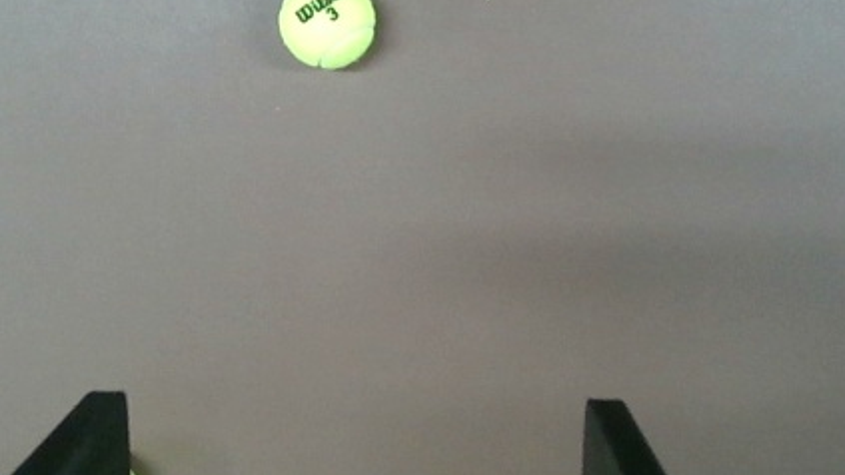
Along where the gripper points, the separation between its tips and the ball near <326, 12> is 0.383 m.
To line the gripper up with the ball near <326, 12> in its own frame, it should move 0.045 m to the left and 0.124 m up.
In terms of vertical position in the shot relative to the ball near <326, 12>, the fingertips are further down.
